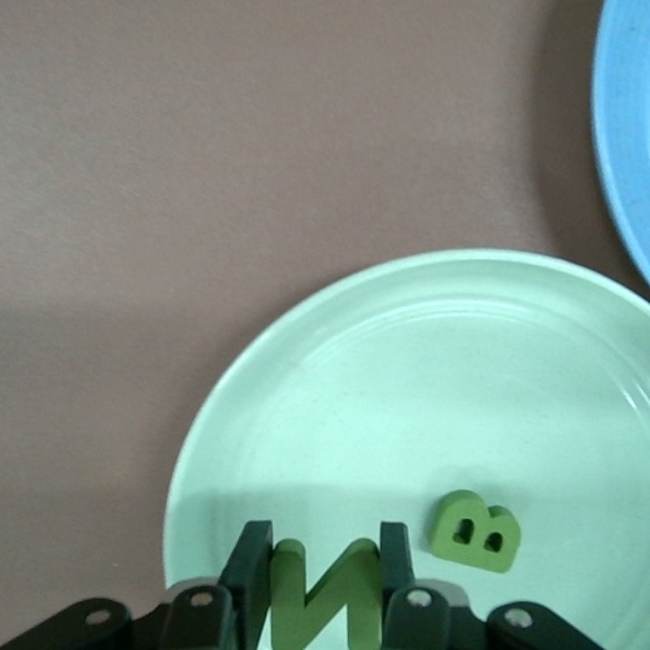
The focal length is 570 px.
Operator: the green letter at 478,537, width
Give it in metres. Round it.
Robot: 0.03 metres, roughly.
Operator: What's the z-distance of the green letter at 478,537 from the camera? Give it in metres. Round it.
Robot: About 0.20 metres from the camera.
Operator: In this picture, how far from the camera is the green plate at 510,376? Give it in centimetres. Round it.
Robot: The camera is 20 centimetres from the green plate at 510,376.
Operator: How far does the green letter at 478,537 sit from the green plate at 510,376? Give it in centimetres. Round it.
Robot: Close to 6 centimetres.
